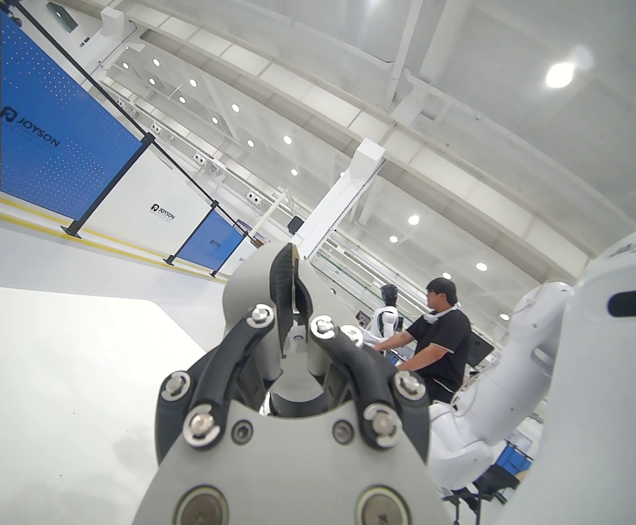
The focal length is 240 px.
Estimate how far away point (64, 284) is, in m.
1.406
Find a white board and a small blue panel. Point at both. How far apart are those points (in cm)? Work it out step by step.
White board: at (163, 218), depth ≈ 284.8 cm
Small blue panel: at (214, 244), depth ≈ 407.4 cm
Offset in the image plane ≈ 28.2 cm
Depth offset = 407.4 - 284.8 = 122.6 cm
Straight-line distance = √(offset in the image plane² + depth offset²) = √(28.2² + 122.6²) = 125.8 cm
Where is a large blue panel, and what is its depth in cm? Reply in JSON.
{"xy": [50, 148], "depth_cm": 151.1}
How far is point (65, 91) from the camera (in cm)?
138.1
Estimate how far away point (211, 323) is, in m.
2.636
